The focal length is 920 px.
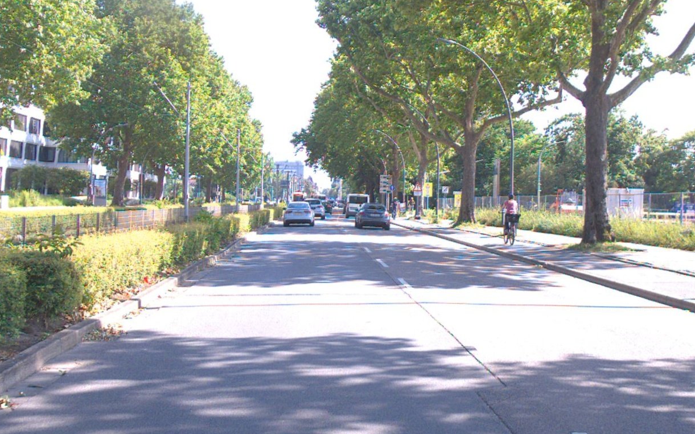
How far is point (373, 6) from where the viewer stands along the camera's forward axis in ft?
166

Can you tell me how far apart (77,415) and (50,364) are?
2.05 meters

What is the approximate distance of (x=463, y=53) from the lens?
45459 mm

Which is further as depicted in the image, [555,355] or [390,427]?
[555,355]

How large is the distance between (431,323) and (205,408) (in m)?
5.52

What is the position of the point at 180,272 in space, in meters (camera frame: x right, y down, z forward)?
(-3.31, 1.05, 18.21)

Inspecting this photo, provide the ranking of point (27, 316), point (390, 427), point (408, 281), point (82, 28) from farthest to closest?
point (82, 28), point (408, 281), point (27, 316), point (390, 427)

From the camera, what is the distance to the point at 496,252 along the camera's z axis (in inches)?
1194

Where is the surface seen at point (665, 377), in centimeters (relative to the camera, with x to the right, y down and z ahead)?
(291, 141, 853)

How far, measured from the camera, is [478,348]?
9756mm

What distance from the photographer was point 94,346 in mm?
9720

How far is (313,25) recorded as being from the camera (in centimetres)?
5423

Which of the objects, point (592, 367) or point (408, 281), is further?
point (408, 281)

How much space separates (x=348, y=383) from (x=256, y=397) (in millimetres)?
970

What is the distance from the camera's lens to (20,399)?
7.34 meters

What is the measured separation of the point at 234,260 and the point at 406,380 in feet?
55.6

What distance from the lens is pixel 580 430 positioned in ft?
21.0

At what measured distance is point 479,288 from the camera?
1718cm

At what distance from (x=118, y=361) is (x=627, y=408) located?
4701 millimetres

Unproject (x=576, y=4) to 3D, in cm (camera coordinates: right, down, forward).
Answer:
(738, -655, 2966)

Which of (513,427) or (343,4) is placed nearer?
(513,427)

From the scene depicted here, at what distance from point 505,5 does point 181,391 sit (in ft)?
93.2

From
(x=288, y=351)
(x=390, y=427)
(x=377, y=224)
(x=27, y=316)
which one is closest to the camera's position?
(x=390, y=427)
